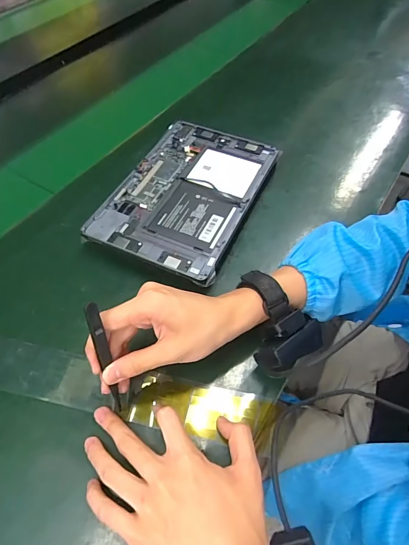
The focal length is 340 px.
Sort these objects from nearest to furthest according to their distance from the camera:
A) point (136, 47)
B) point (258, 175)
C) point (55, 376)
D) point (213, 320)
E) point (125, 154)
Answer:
point (213, 320) → point (55, 376) → point (258, 175) → point (125, 154) → point (136, 47)

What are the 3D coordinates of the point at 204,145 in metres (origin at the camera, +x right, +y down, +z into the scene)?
(0.000, -0.188, 0.512)

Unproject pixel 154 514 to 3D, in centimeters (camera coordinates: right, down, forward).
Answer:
(-3.6, 17.4, 24.4)

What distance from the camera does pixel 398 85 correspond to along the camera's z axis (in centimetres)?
64.2

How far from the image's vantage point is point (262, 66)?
674 mm

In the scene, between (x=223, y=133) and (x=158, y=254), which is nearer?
(x=158, y=254)

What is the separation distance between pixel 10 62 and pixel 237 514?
1.468m

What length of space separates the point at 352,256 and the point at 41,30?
123.9cm

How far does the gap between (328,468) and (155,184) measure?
0.424m

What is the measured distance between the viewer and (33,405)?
1.079 ft

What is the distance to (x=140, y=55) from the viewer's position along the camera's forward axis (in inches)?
37.97

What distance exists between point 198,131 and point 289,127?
161 mm

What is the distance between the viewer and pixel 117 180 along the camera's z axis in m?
0.504

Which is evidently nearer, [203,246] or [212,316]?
[212,316]

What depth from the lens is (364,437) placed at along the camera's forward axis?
1.492 ft

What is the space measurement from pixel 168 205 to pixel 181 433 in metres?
0.275

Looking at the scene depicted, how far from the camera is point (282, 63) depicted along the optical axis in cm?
67.8

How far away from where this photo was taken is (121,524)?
0.250 meters

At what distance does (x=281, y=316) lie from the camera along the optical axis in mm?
327

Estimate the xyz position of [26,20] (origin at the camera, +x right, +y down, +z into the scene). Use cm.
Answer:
(-51.8, -73.5, 103.2)

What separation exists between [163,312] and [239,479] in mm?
143

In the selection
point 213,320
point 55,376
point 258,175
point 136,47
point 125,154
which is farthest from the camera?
point 136,47

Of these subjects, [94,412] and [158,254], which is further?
[158,254]
